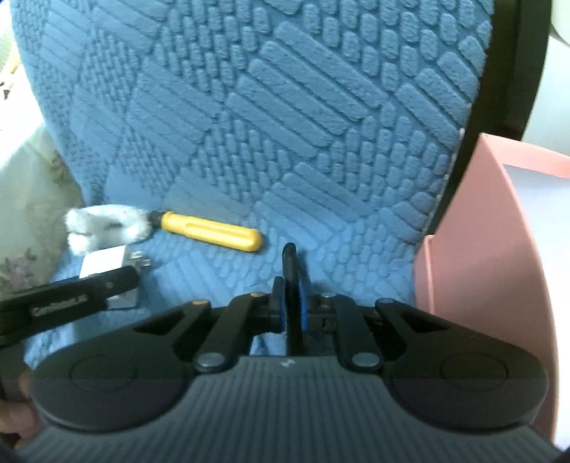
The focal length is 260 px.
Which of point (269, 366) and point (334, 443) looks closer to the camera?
point (334, 443)

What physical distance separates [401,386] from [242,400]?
0.033 meters

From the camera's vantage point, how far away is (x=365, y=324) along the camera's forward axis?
73 mm

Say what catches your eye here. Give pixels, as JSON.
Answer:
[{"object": "charger", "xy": [103, 265]}, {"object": "pink box", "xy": [499, 256]}, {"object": "screwdriver", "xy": [210, 232]}]

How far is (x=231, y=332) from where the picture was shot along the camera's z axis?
0.227ft

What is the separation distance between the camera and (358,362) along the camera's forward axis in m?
0.055

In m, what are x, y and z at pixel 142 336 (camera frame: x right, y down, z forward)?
(-0.041, 0.031, 0.059)

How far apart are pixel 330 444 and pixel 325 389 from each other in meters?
0.014

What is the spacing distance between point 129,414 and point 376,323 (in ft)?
0.258

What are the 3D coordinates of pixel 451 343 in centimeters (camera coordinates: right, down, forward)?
(4.3, 3.2, 5.6)

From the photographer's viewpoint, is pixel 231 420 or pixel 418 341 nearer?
pixel 231 420

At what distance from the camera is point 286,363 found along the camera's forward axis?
5.6 cm

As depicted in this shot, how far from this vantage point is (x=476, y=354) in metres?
0.049

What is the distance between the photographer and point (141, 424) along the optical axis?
1.27 inches

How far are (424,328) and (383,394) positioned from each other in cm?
3.7

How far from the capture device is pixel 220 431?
0.035 m

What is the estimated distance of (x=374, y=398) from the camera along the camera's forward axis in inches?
1.69
